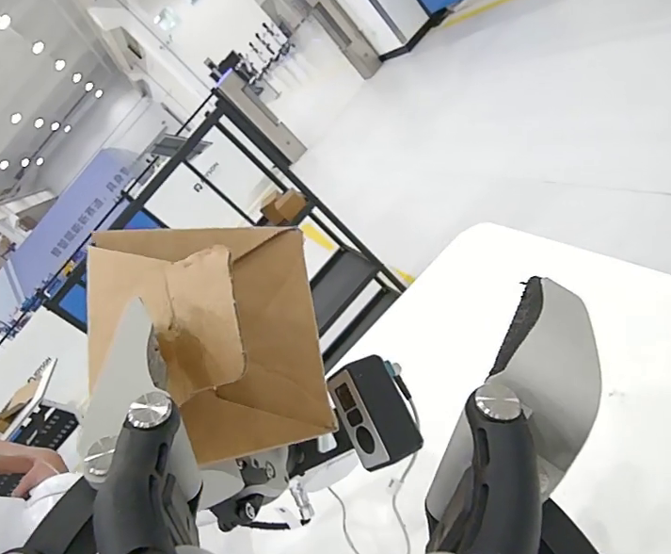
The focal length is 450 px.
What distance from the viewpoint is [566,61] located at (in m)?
2.279

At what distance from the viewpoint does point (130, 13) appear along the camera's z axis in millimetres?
5053

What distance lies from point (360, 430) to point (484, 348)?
0.333 m

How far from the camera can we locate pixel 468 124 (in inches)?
104.33

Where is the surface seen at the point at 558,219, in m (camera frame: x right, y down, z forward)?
(0.797, -0.206, 1.635)

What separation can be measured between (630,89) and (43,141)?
609.8cm

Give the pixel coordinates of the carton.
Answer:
(240, 351)

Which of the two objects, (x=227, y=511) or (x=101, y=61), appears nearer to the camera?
(x=227, y=511)

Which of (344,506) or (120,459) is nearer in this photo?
(120,459)

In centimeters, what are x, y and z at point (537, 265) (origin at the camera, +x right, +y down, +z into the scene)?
(25.9, -1.4, 58.9)

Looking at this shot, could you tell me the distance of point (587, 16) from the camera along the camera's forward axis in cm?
241.0

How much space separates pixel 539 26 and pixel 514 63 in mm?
334

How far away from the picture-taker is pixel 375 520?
20.35 inches

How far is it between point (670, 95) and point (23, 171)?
6.402 meters

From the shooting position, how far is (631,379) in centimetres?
41.0

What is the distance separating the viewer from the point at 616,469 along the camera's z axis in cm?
37.1

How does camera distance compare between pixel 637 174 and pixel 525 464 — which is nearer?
pixel 525 464

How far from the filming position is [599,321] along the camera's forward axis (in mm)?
472
